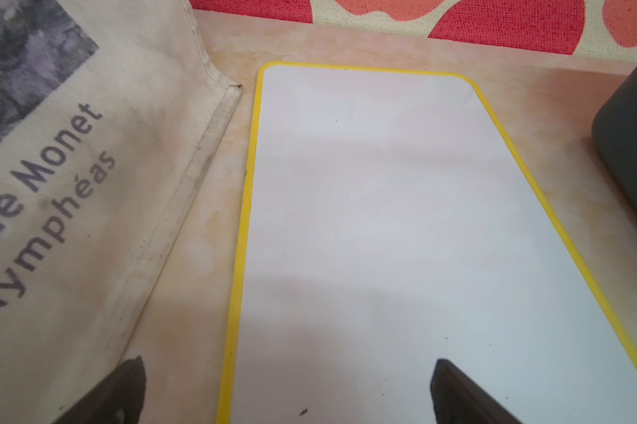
Can you tell how far the whiteboard @ <406, 259> is from the camera?
a. 0.605 m
b. 0.174 m
c. 0.324 m
b
How far is the whiteboard @ <406, 259> displaced sideways from the gripper fingers?
a. 0.069 m to the right
b. 0.069 m to the left
a
